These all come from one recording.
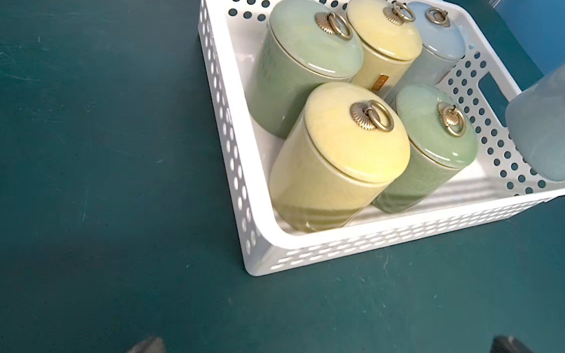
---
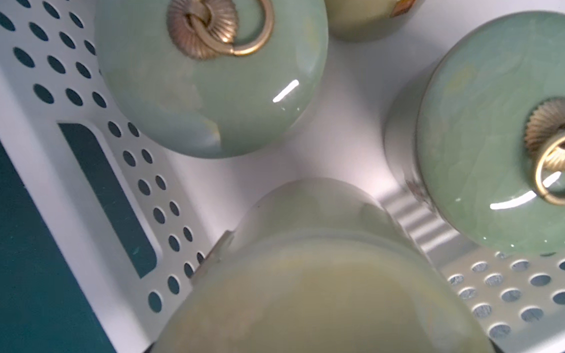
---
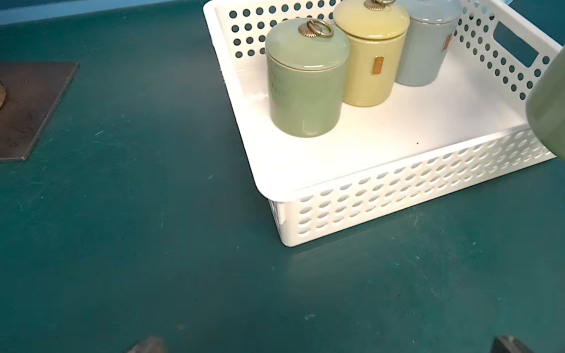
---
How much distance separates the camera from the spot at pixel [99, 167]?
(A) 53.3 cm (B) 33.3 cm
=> (B) 33.3 cm
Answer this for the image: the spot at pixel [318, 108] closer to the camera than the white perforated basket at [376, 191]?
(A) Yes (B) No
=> (B) No
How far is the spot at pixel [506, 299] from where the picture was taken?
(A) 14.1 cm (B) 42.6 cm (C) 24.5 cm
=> (C) 24.5 cm
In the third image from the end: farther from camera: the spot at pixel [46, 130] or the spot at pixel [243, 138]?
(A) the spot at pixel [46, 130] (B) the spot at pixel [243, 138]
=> (A) the spot at pixel [46, 130]
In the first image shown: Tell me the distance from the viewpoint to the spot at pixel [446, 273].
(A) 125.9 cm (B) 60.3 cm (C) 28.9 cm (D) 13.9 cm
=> (C) 28.9 cm
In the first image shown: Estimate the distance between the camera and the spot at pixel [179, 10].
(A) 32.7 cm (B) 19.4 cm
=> (A) 32.7 cm
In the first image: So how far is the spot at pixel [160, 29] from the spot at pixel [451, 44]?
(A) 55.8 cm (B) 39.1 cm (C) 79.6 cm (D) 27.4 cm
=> (D) 27.4 cm
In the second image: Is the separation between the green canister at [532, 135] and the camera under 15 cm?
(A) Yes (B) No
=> (A) Yes
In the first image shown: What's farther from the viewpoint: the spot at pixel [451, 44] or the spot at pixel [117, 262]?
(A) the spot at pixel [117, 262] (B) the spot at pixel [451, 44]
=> (B) the spot at pixel [451, 44]
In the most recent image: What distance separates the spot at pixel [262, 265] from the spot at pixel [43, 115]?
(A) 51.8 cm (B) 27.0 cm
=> (B) 27.0 cm
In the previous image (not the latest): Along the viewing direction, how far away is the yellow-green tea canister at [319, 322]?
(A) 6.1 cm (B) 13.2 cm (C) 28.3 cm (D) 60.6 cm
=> (A) 6.1 cm
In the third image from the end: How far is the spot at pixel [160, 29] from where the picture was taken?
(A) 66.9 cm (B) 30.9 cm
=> (B) 30.9 cm
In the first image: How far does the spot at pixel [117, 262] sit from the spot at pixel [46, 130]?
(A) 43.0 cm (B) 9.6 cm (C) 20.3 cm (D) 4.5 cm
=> (B) 9.6 cm
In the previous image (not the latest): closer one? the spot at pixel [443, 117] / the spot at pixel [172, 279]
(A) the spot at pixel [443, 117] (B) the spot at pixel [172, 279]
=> (A) the spot at pixel [443, 117]
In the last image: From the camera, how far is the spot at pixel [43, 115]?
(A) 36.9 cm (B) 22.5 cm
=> (A) 36.9 cm
